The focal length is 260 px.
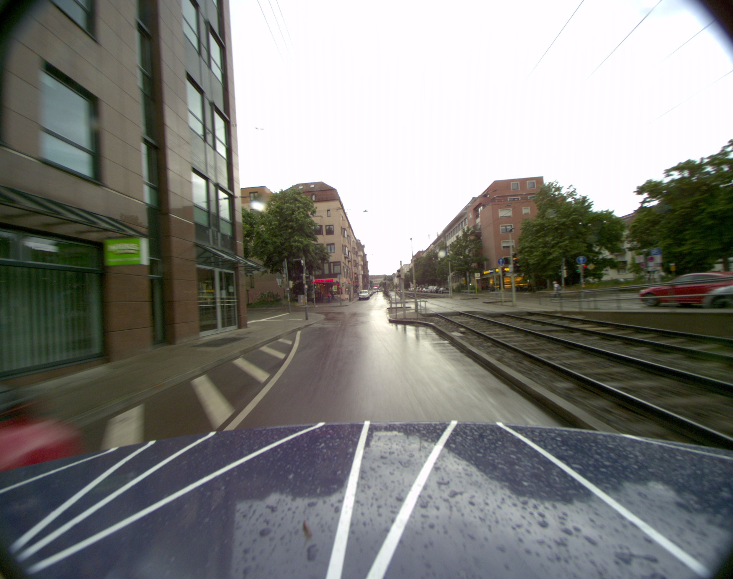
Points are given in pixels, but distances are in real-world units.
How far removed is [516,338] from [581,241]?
37057mm

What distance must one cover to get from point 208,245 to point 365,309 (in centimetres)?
1673

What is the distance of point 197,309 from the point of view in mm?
8565

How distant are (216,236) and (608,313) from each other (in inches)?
683

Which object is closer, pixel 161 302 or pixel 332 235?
pixel 161 302

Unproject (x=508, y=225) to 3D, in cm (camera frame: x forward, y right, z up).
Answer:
(4434, 2414, 1145)

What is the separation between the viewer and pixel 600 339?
27.1ft

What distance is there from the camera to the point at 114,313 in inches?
232

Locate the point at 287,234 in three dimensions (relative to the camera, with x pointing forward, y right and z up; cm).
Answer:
(3229, -1005, 725)

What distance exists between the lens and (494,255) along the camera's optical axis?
44.9 m

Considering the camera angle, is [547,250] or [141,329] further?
[547,250]

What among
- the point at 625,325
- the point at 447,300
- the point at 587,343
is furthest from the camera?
the point at 447,300

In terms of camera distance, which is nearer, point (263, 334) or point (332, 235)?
point (263, 334)

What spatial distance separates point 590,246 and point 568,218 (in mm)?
7797

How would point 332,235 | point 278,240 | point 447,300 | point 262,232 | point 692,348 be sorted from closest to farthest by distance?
point 692,348 < point 262,232 < point 278,240 < point 447,300 < point 332,235

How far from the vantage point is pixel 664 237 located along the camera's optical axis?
20.7m

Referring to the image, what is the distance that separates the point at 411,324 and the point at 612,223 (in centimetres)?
3964

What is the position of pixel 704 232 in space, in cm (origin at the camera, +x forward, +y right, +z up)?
(1868, 2442, 433)

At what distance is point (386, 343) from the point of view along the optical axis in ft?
28.7

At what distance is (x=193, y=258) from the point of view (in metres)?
8.47

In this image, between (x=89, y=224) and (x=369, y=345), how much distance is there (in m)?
7.33

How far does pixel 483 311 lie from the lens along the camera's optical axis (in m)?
18.0

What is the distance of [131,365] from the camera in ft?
19.6
